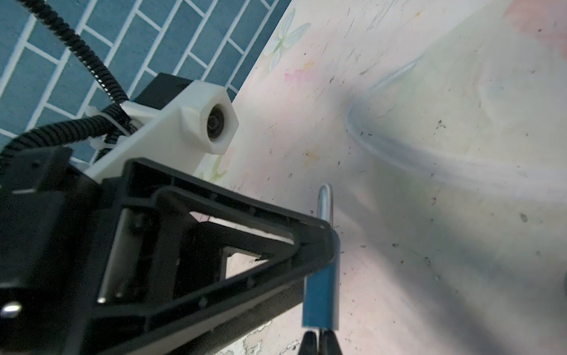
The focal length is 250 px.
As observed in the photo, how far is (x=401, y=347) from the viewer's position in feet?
0.390

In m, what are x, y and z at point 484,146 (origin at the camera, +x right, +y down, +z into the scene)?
(0.114, -0.016, 0.129)

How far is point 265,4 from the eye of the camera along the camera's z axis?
0.511 m

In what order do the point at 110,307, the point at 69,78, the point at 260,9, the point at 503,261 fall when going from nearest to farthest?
the point at 110,307
the point at 503,261
the point at 69,78
the point at 260,9

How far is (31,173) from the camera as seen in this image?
0.296 ft

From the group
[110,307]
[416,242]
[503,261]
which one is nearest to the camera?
[110,307]

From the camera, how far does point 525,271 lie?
0.311ft

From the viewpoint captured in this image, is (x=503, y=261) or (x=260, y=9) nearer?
(x=503, y=261)

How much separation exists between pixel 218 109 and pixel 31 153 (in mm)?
86

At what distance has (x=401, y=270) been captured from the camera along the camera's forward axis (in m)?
0.136

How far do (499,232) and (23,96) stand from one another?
59.5 centimetres

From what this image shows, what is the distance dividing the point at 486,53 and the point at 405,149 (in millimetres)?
74

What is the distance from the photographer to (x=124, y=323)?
0.076m

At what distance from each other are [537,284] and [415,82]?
5.72 inches

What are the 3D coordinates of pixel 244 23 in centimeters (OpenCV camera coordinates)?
(-6.8, -26.7, 50.9)

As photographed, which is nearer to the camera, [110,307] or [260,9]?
[110,307]

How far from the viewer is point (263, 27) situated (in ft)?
1.719

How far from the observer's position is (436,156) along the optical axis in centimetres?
14.8

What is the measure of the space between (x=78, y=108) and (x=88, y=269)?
0.482 meters

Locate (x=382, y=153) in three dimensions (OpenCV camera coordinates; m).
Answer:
(0.075, -0.016, 0.181)

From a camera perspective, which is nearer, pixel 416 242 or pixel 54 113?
pixel 416 242

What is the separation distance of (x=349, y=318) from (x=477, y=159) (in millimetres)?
117

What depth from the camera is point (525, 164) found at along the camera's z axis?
11.1cm
